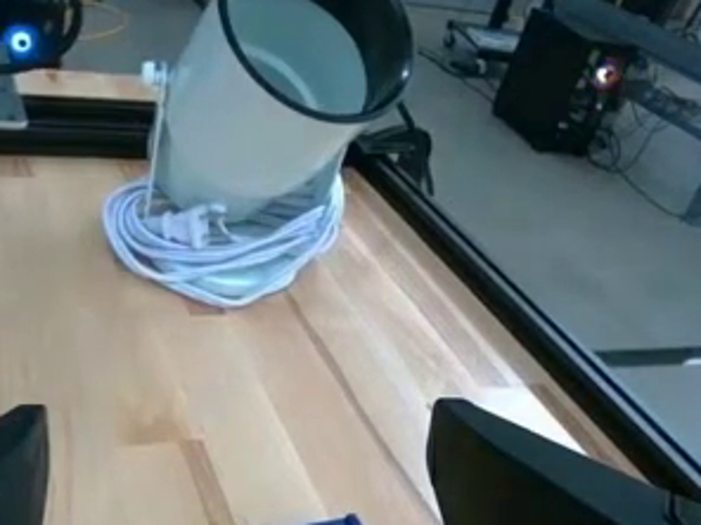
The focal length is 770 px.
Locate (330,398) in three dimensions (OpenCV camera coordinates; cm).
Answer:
(-1.2, 7.2, 41.3)

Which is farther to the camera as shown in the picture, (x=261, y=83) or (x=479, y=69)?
(x=479, y=69)

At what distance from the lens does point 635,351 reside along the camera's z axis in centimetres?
235.0

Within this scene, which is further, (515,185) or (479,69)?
(479,69)

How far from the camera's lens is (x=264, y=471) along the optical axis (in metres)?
0.353

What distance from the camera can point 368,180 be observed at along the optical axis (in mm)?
670

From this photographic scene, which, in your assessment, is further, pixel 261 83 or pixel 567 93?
pixel 567 93

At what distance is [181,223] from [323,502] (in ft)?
0.626

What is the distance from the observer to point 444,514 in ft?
0.346

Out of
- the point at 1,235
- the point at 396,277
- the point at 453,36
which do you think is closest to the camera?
the point at 1,235

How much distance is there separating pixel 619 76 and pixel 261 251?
3276mm

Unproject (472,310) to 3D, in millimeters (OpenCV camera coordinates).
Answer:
(77, 33, 533)

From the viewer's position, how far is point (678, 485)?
42.2 centimetres

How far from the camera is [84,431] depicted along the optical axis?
13.30 inches

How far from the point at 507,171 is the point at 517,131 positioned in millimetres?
454

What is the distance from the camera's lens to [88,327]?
1.319ft

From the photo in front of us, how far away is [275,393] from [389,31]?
0.202 m

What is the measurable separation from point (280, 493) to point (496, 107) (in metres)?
3.616

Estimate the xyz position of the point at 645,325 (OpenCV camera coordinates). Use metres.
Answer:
(0.845, 0.192, 2.490)

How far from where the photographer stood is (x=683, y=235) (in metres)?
3.170

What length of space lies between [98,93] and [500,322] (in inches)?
14.81

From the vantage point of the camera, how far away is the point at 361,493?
0.361 metres

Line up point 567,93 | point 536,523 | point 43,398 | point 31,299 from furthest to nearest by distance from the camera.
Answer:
point 567,93
point 31,299
point 43,398
point 536,523
